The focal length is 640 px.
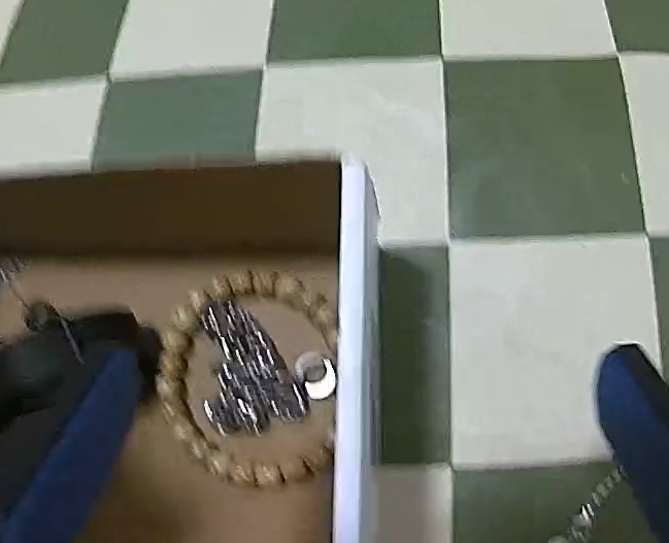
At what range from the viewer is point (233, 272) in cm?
22.2

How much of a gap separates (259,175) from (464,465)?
0.111 m

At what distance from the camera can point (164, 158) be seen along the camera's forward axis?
244 millimetres

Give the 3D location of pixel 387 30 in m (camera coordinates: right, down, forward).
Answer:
(0.021, -0.098, 0.245)

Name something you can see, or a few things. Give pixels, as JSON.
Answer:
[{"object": "wooden bead bracelet", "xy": [257, 467]}, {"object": "small ring", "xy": [315, 376]}, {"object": "open cardboard box", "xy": [370, 384]}]

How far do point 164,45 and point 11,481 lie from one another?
0.226 metres

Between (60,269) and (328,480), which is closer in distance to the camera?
(328,480)

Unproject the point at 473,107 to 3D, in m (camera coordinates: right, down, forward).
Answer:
(0.052, -0.061, 0.230)

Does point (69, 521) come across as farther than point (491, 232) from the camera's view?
No

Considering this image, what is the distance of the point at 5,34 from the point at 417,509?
0.947 feet

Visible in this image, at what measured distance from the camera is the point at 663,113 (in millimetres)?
218

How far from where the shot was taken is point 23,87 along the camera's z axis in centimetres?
26.7

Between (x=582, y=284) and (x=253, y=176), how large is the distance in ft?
0.383

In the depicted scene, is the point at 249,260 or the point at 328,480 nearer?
the point at 328,480

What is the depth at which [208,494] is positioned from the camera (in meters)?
0.204

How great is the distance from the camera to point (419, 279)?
0.216 m

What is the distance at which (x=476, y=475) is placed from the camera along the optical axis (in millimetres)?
195

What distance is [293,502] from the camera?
7.86 inches
